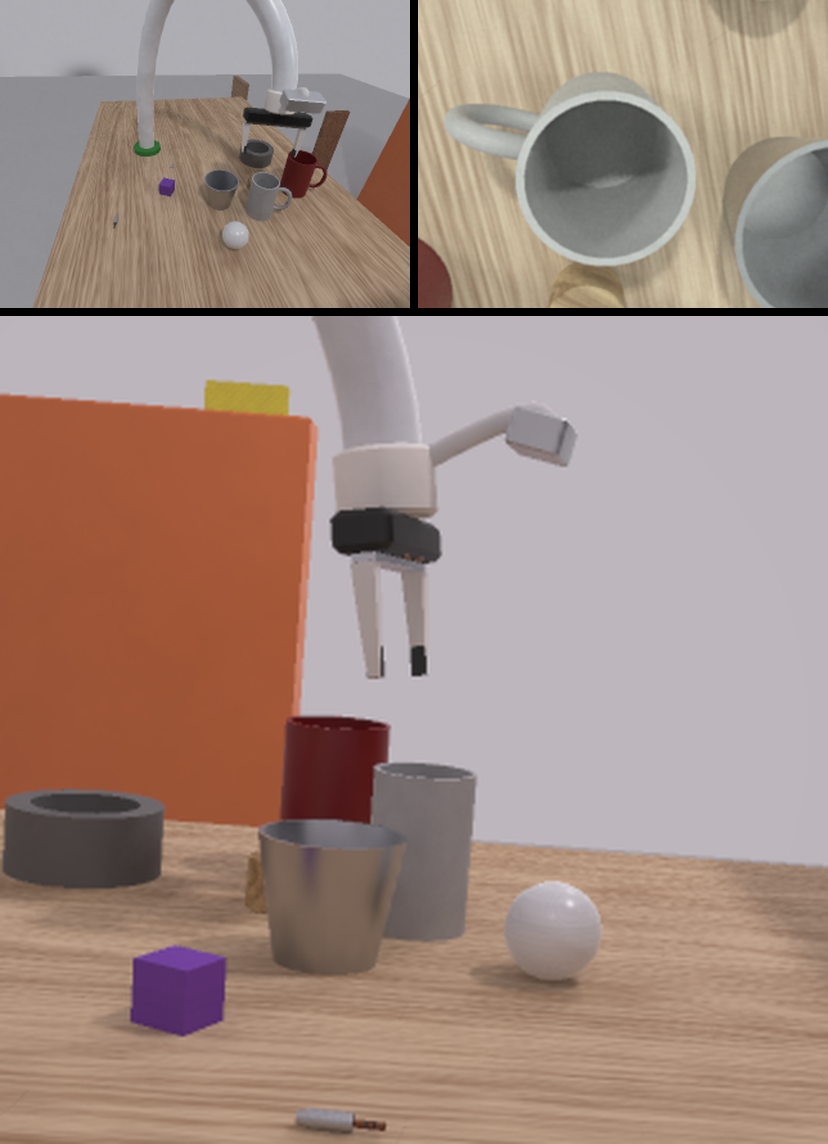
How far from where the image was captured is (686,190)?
0.209 metres

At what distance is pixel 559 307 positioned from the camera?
28.9 cm

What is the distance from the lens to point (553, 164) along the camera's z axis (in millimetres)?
300

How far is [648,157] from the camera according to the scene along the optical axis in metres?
0.306

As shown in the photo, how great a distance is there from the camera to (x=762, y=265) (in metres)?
0.285

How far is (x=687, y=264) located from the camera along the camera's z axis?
32.5 cm

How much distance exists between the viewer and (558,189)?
10.70 inches

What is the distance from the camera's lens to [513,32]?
0.958 ft
